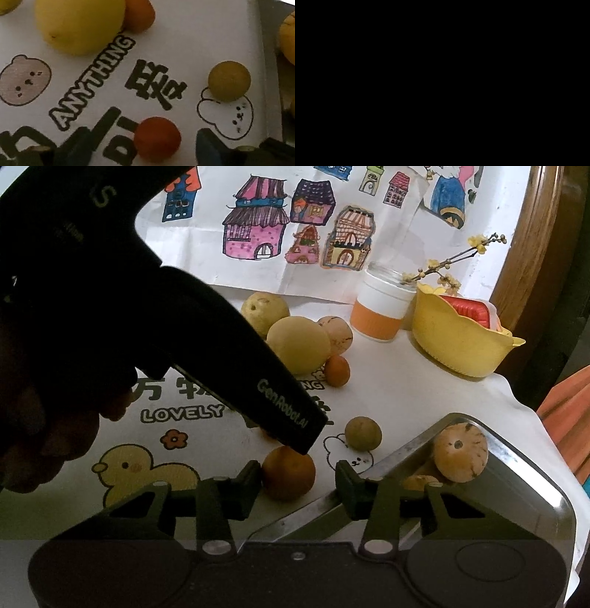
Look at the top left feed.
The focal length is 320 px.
I'm about to grab the smooth red fruit seen at (156, 138). How wide is it?
roughly 1 inch
